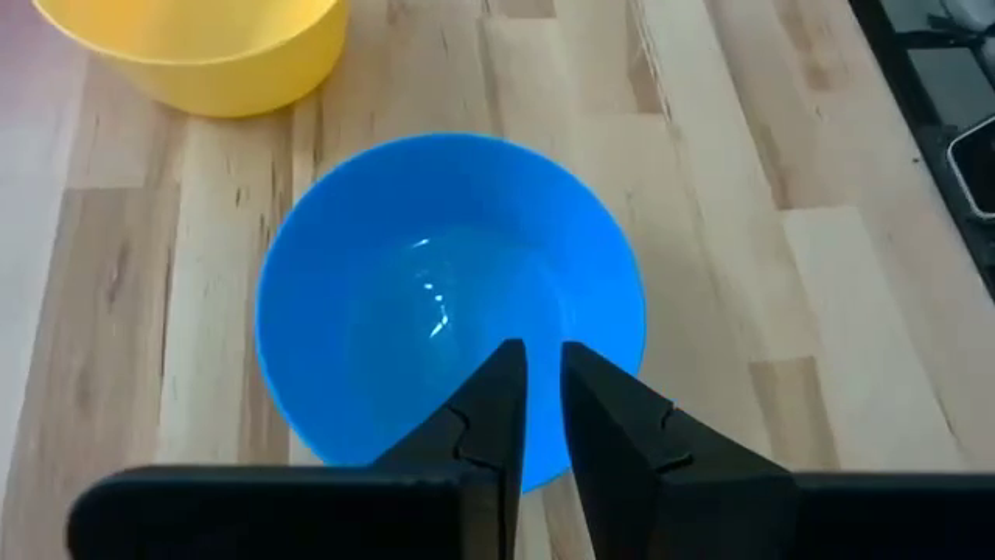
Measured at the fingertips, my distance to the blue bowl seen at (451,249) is 0.111 m.
